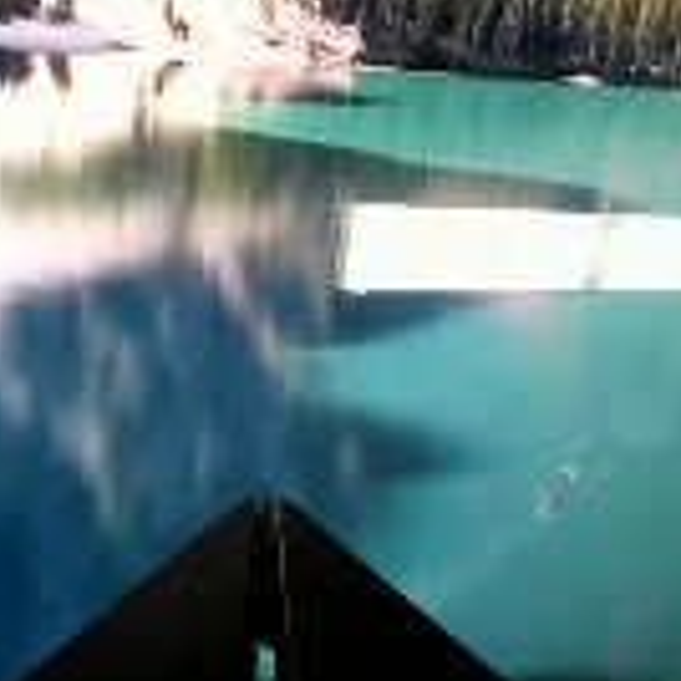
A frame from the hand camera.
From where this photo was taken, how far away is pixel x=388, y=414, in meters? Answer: 0.462 m
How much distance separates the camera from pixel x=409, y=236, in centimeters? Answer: 44.7 cm
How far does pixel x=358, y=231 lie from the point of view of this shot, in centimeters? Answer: 43.6 cm
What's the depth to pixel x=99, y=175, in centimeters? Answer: 38.4 cm
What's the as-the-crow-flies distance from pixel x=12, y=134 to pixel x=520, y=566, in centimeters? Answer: 27.8 cm
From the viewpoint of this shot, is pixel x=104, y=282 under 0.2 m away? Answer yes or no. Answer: No
